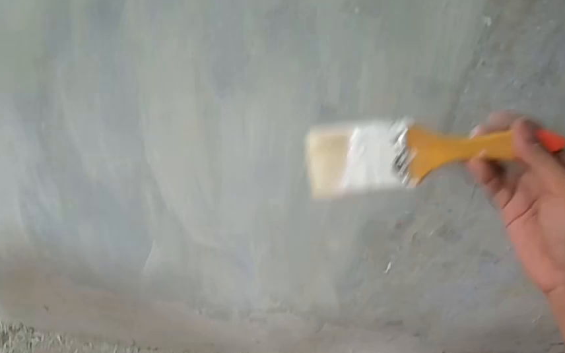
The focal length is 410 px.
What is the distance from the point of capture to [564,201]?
21.7 centimetres

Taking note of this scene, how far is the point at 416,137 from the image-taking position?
0.28 metres

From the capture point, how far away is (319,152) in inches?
12.08

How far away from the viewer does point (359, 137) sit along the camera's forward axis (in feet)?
0.96

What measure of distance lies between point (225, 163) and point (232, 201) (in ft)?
0.19

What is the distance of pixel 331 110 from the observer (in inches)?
17.15

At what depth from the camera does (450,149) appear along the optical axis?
0.27m

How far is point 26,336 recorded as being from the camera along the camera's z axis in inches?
29.40

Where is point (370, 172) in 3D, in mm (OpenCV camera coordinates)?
(64, -4, 294)

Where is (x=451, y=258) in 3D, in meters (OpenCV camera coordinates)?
(0.253, 0.118, 0.560)

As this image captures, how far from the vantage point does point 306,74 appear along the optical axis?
41.4 cm

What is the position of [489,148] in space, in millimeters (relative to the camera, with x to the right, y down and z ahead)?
(146, -25, 263)

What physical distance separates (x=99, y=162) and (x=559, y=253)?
0.51 m

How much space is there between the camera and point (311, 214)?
0.53m
